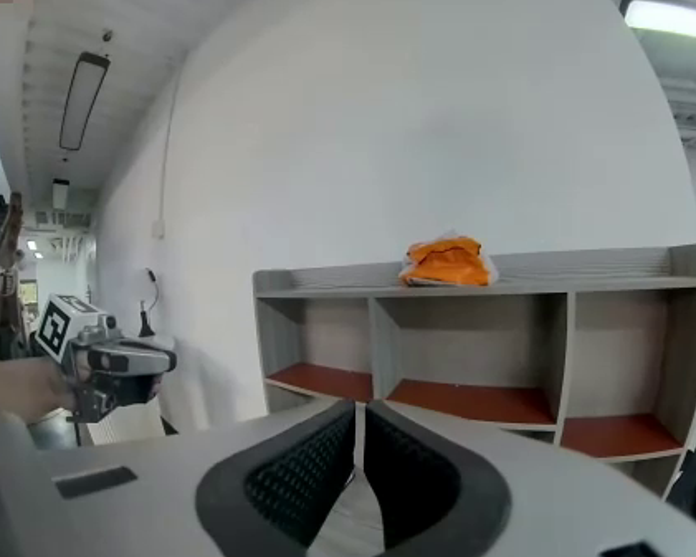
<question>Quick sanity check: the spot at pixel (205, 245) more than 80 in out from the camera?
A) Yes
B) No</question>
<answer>B</answer>
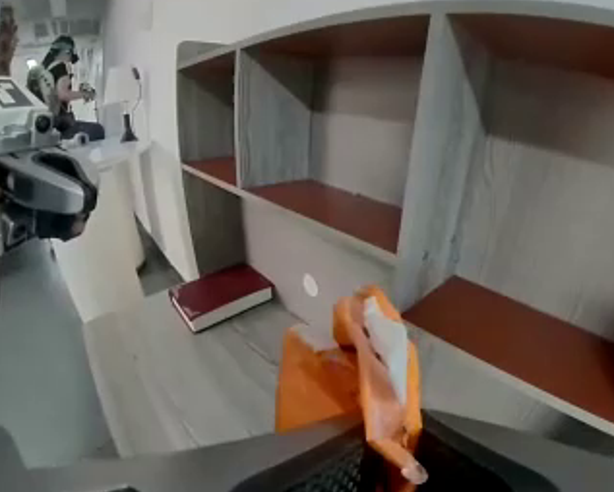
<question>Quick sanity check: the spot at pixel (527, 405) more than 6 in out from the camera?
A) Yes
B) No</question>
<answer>A</answer>
